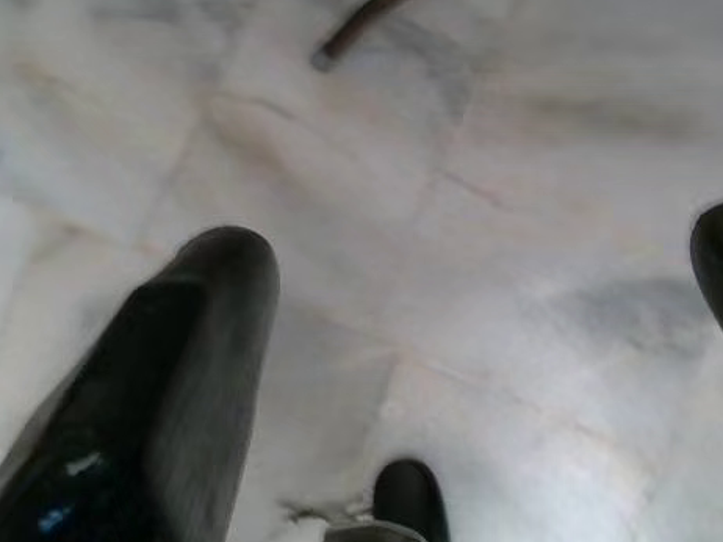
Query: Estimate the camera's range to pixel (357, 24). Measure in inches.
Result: 26.5 inches
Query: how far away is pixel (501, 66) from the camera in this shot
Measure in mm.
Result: 703 millimeters
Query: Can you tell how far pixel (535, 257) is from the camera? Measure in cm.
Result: 65.4 centimeters
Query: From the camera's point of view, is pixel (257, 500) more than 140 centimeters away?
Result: No
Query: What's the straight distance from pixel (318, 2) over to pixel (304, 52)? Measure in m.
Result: 0.077 meters
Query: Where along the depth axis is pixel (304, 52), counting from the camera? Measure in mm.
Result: 763 millimeters
